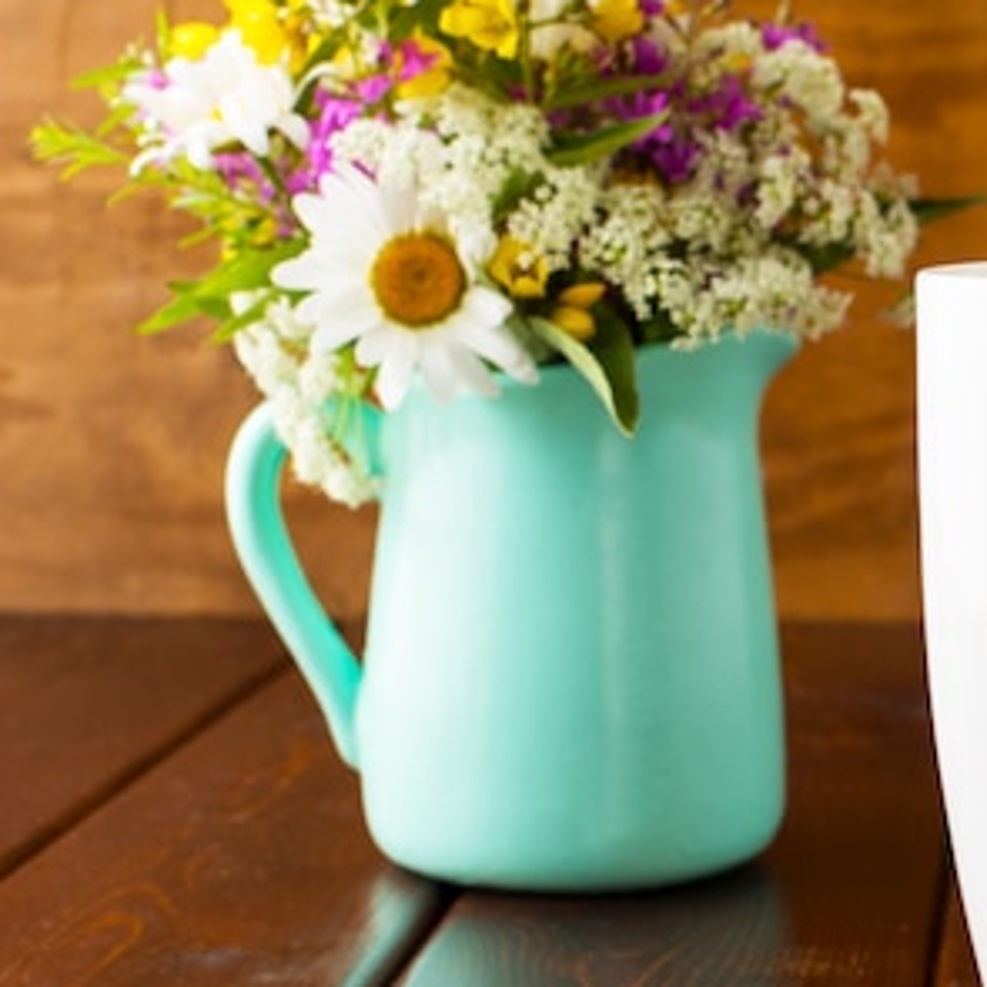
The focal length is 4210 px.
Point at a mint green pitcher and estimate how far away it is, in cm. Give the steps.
Position in the image: (553, 630)
Opposite edges: (547, 369), (567, 884)
Size in pixels = sqrt((567 - 547)^2 + (884 - 369)^2) = 515 px
True size ≈ 9.4 cm
Distance = focal length * true size / size in pixels = 4210 * 9.4 / 515 = 76.8 cm
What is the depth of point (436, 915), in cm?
76.1
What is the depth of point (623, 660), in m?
0.77
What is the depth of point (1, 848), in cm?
79.7
